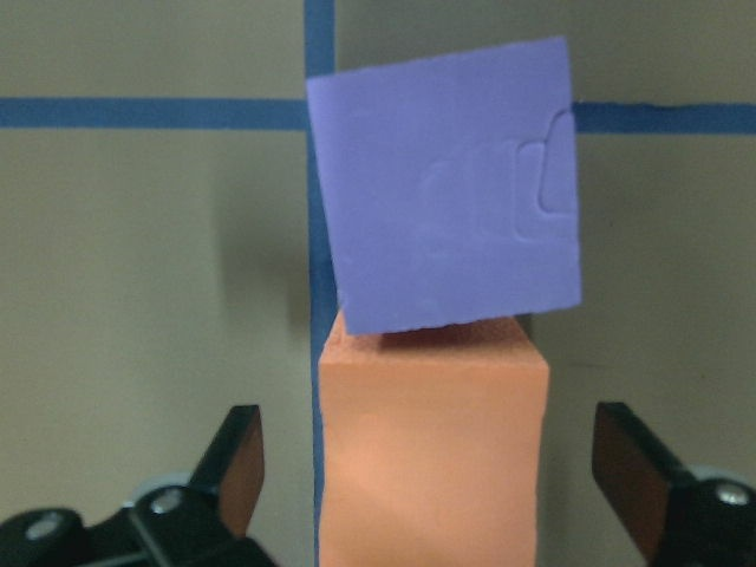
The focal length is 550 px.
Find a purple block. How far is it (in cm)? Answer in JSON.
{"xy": [444, 152], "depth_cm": 12.3}
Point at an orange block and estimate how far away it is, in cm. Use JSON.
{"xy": [434, 410], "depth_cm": 13.7}
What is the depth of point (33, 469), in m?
0.21
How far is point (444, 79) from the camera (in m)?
0.12
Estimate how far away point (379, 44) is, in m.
0.18
